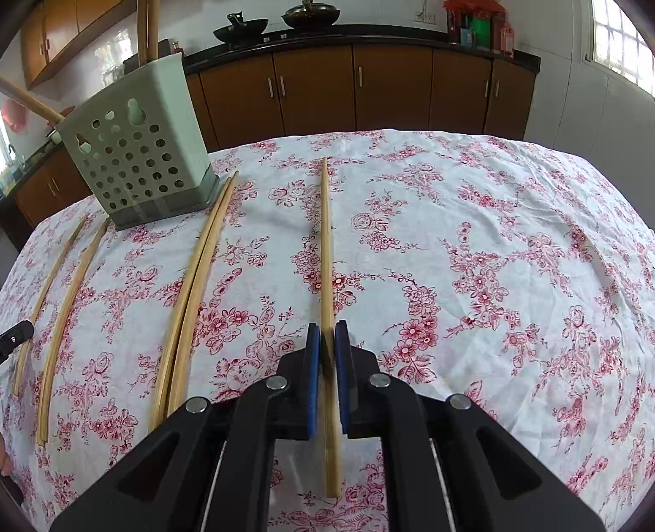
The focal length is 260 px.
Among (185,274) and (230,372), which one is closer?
(230,372)

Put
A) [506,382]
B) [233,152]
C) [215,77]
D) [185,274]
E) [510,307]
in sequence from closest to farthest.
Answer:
[506,382] → [510,307] → [185,274] → [233,152] → [215,77]

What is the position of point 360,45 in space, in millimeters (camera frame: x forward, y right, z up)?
(888, 152, 1029)

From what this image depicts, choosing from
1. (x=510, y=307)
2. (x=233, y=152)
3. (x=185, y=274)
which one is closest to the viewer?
(x=510, y=307)

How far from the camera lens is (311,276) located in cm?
15.6

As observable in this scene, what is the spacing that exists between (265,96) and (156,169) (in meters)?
1.167

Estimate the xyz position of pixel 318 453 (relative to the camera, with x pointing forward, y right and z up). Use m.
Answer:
(0.092, -0.004, -0.082)

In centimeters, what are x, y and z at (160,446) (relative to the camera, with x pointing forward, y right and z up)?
(4.4, -4.2, -4.6)

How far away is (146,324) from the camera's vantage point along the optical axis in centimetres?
13.9

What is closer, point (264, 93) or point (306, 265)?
point (306, 265)

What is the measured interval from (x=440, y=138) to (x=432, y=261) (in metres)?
0.224

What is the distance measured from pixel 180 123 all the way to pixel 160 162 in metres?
0.037

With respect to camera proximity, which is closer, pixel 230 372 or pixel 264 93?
pixel 230 372

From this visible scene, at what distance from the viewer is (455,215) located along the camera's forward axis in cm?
18.7

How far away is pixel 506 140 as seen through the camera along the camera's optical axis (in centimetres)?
29.8

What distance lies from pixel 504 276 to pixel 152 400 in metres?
0.227

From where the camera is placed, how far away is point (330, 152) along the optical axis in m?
0.263

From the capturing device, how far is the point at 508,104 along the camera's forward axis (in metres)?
1.048

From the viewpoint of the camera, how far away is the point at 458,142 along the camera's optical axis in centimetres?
28.2

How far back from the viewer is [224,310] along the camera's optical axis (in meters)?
0.144

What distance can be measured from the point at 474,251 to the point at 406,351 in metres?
0.091

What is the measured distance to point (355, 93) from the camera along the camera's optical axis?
108.7cm

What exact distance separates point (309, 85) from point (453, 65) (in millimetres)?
765
